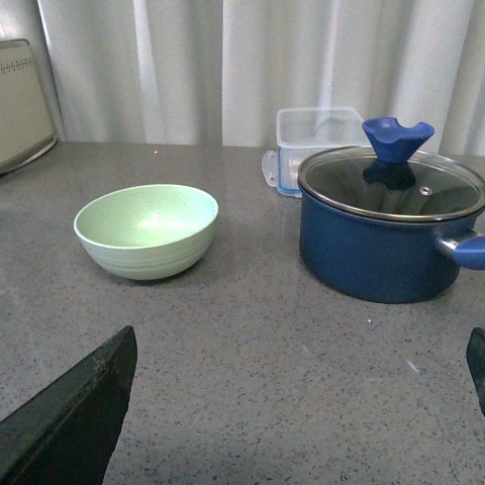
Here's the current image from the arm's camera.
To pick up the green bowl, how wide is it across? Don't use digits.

twelve centimetres

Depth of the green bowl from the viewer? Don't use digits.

forty-three centimetres

